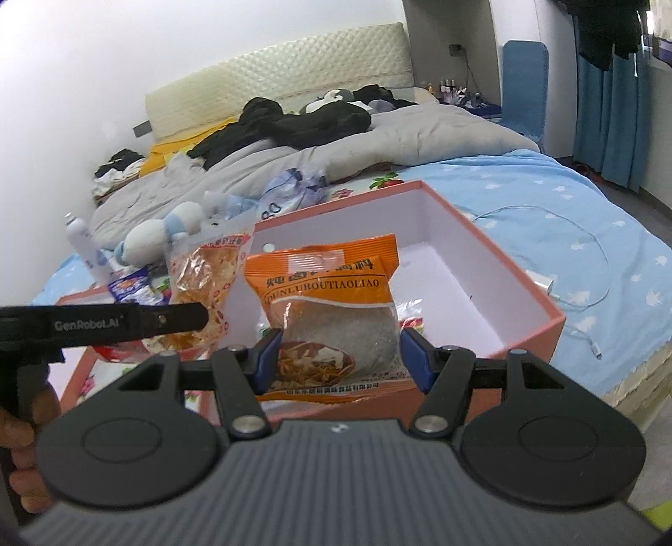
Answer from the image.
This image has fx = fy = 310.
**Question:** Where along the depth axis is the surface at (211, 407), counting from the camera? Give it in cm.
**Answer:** About 20.4 centimetres.

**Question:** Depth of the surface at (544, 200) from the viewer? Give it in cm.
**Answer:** Roughly 56.2 centimetres from the viewpoint.

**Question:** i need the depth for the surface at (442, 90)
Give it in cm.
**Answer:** Looks like 183.2 centimetres.

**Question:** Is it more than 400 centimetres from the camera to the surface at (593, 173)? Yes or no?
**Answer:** No

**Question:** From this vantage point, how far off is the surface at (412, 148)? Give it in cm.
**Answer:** 78.6 centimetres or so.

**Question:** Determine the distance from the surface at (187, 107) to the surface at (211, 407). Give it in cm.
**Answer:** About 212.3 centimetres, straight-line.

